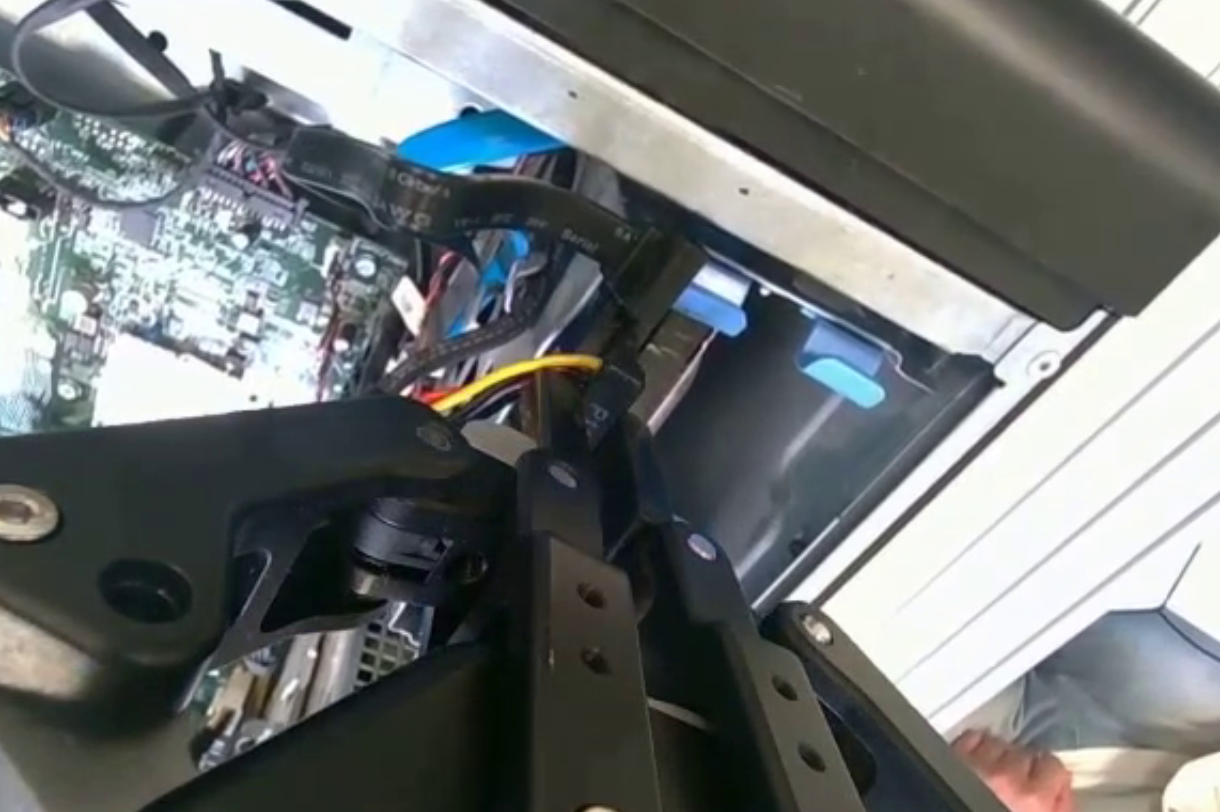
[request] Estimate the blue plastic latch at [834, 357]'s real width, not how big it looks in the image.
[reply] approximately 1.4 cm
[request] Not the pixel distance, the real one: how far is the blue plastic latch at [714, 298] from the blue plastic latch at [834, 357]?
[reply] approximately 2.6 cm
